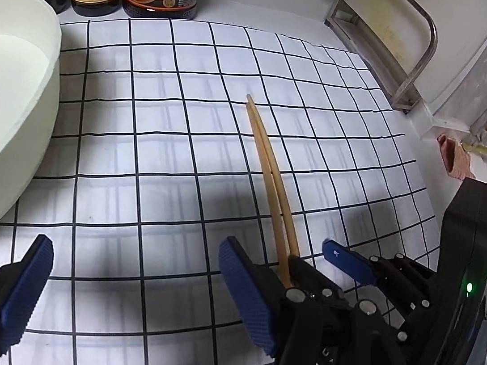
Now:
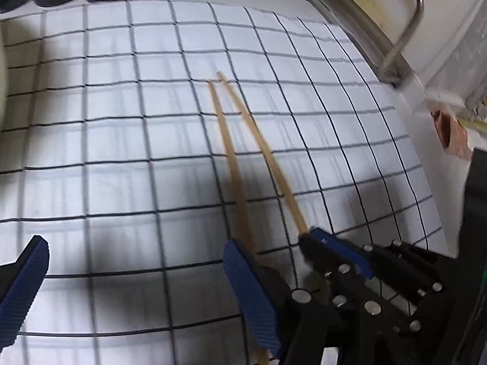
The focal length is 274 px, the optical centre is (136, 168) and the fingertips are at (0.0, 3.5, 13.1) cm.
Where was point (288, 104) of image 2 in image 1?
[313, 128]
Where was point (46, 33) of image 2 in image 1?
[92, 43]
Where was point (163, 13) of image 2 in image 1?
[203, 34]
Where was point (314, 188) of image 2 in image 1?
[333, 206]
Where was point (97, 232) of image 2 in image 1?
[149, 239]
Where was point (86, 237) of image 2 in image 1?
[140, 243]
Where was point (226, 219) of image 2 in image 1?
[261, 230]
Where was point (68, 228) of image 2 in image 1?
[121, 234]
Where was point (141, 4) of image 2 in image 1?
[183, 24]
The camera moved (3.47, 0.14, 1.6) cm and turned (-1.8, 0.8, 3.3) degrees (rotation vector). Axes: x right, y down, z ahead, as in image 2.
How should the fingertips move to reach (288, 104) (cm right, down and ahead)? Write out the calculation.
Same point in image 1: (313, 128)
Lens distortion: too large to triangulate
Estimated depth ≈ 22.9 cm
Right of the camera ≈ 14.5 cm
Down from the camera ≈ -6.1 cm
Offset = (right, down, depth) - fingertips = (14.5, -6.1, 22.9) - (0.0, 3.5, 13.1) = (14.5, -9.6, 9.8) cm
Would closing now pinch that exact spot? no
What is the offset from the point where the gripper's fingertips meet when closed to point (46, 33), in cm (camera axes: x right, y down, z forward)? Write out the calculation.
Same point in image 1: (92, 43)
Lens distortion: too large to triangulate
Estimated depth ≈ 25.7 cm
Right of the camera ≈ -9.7 cm
Down from the camera ≈ -14.5 cm
Offset = (right, down, depth) - fingertips = (-9.7, -14.5, 25.7) - (0.0, 3.5, 13.1) = (-9.7, -18.0, 12.6) cm
Would closing now pinch that exact spot? no
